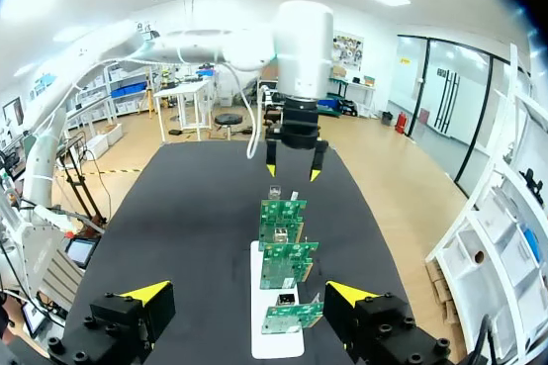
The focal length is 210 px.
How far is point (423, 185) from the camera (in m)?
2.024
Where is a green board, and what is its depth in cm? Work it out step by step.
Position in the image: (286, 267)
Edges: (262, 265), (312, 265)
Span in the image = 312 - 262 = 50 px
Physical span ≈ 6.8 cm
Distance = focal length * physical span / span in the image = 210 * 6.8 / 50 = 28.6 cm
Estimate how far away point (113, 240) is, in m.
0.402
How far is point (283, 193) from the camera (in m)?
0.544
